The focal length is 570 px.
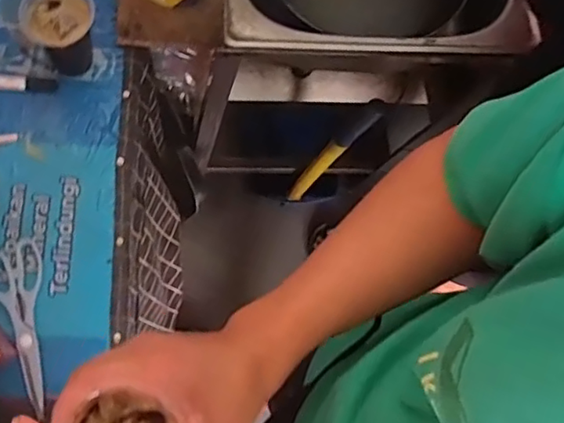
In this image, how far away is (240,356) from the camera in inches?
14.64

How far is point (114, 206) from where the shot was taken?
701mm

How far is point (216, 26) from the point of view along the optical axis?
0.79 metres

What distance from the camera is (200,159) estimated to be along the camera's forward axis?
1226 mm

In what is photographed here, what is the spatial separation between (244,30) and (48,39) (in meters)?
0.30

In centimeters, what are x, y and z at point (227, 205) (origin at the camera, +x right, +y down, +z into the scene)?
(-14.3, -1.6, 144.8)

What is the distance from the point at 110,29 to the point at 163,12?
79mm

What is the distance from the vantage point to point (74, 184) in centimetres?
69.8

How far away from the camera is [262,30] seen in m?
0.83

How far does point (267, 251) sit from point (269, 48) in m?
0.77

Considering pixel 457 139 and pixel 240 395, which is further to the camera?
pixel 457 139

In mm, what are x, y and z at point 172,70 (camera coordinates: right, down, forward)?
(-235, -304, 1190)

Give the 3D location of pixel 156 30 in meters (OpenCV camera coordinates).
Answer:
(-0.174, -0.250, 0.759)

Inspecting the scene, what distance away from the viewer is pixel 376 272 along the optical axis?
395 millimetres

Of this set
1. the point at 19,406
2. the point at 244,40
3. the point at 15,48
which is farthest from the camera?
the point at 244,40

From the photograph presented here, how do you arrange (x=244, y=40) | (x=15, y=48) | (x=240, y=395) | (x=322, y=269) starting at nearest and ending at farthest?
(x=240, y=395)
(x=322, y=269)
(x=15, y=48)
(x=244, y=40)

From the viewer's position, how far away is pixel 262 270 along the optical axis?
4.982 ft

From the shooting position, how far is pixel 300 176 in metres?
1.36

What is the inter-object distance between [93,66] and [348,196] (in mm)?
876

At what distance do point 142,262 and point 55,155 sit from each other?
23.0 cm

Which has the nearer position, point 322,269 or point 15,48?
point 322,269

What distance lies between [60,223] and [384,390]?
1.517ft

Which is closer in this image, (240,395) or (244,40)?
(240,395)
